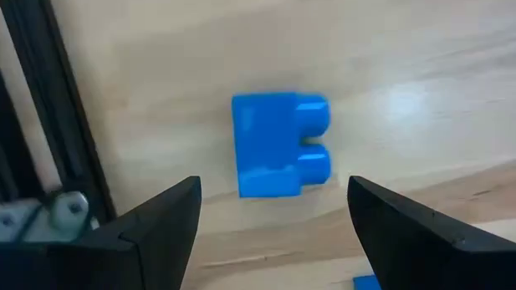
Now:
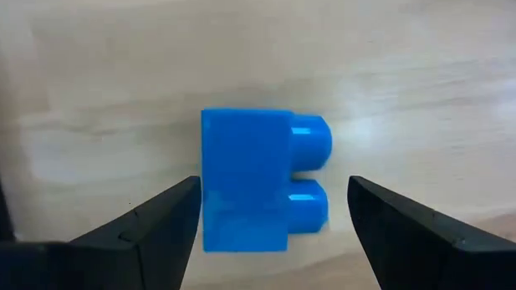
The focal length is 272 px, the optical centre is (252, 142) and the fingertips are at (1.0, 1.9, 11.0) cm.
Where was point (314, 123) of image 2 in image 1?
[314, 100]
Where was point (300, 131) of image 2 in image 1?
[305, 107]
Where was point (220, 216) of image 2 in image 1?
[250, 174]
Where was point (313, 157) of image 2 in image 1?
[315, 127]
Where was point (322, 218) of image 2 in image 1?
[327, 172]
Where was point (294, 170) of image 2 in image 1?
[302, 137]
